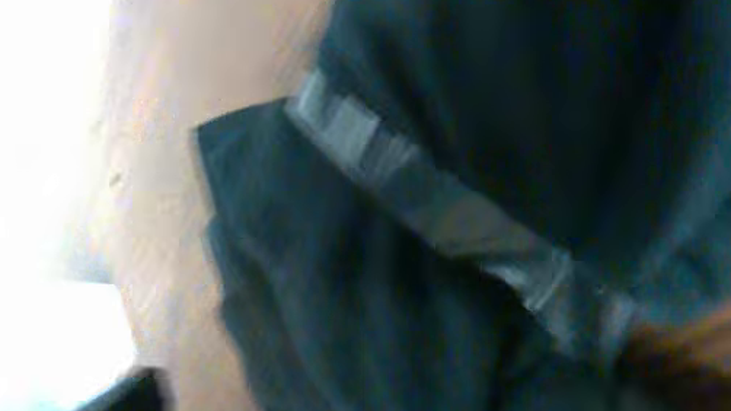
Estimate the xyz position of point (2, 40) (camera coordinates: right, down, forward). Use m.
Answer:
(-0.287, -0.131, 0.370)

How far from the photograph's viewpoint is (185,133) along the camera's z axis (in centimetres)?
25.8

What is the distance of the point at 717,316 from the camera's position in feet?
0.284

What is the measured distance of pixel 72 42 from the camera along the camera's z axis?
1.299 feet

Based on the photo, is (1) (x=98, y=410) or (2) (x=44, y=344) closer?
(1) (x=98, y=410)

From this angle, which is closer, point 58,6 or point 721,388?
point 721,388

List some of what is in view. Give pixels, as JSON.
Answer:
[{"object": "crumpled dark garment", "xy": [484, 177]}]

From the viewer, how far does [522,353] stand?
0.098 metres

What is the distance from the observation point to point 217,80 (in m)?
0.235

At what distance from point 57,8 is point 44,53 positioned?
0.141 ft

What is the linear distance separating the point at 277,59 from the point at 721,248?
16.7 cm

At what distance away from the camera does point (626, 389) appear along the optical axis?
0.075 meters

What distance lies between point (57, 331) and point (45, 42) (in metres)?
0.234

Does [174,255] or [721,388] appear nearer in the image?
[721,388]

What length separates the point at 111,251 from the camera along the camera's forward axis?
1.105 ft

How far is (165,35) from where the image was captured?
0.287 m

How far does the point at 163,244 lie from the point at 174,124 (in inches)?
2.72

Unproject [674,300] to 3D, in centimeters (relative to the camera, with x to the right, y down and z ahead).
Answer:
(5.7, 1.8, 8.7)
